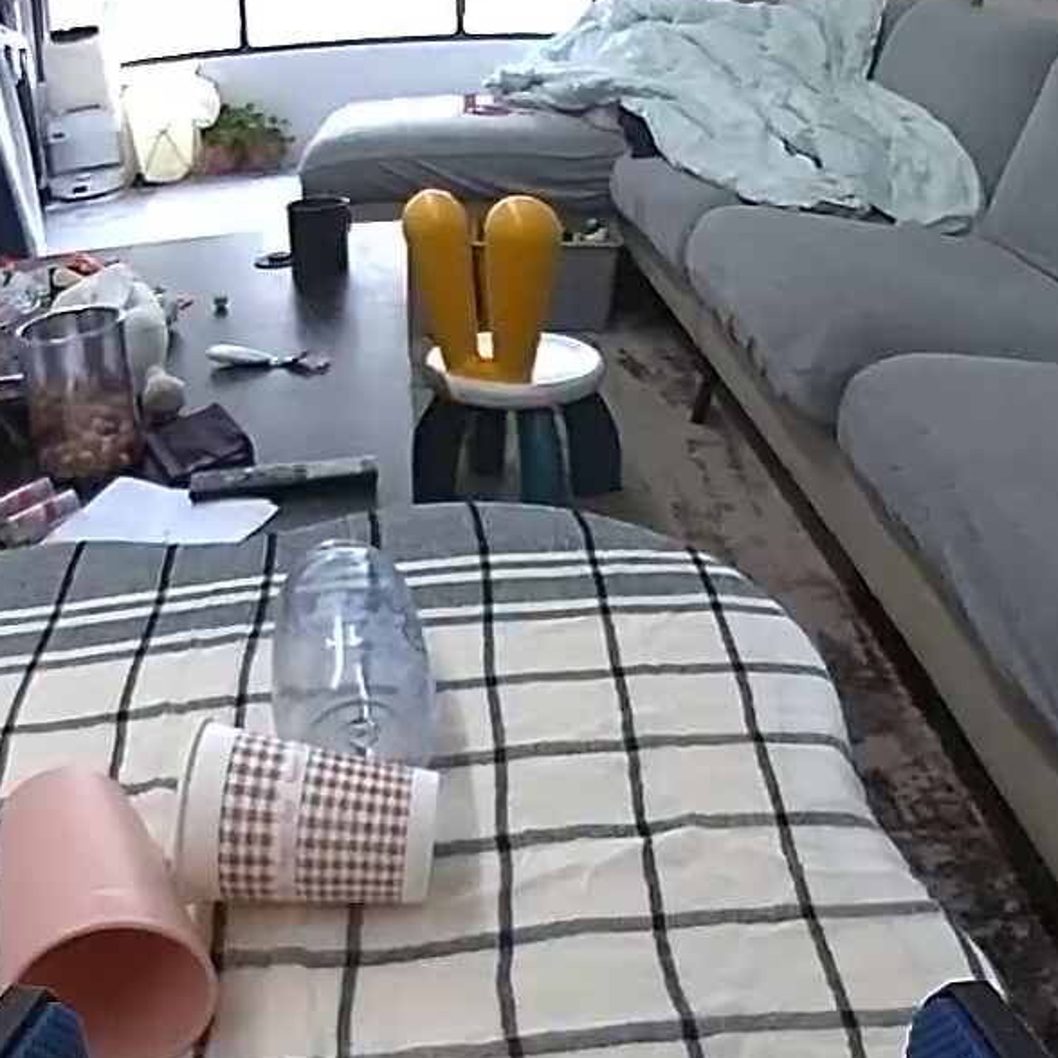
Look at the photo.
<question>Tapping the brown-checked paper cup located at x=274, y=817 on its right side as the camera sees it: will that move the brown-checked paper cup located at x=274, y=817 away from the pink cup located at x=94, y=921?</question>
<answer>No</answer>
<question>Taking max over x of the image's centre point and the brown-checked paper cup located at x=274, y=817, which would be picked, the centre or the object?</question>
<answer>The centre</answer>
